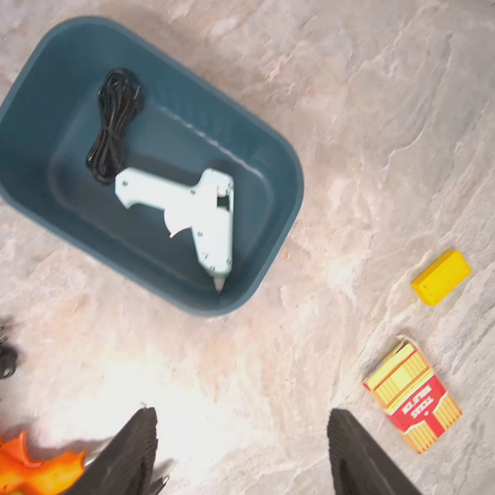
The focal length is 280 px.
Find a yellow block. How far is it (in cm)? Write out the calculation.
Pixel: (447, 272)
Opposite edges: (419, 296), (464, 258)
Size in pixels = √((464 - 419)² + (296 - 258)²) = 59 px
True size ≈ 6.7 cm
Depth = focal length · true size / size in pixels = 280 · 6.7 / 59 = 31.8 cm
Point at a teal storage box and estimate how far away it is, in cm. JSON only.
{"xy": [191, 131], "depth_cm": 30.3}
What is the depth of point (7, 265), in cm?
28.8
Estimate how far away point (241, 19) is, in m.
0.31
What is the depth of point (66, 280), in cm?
29.2
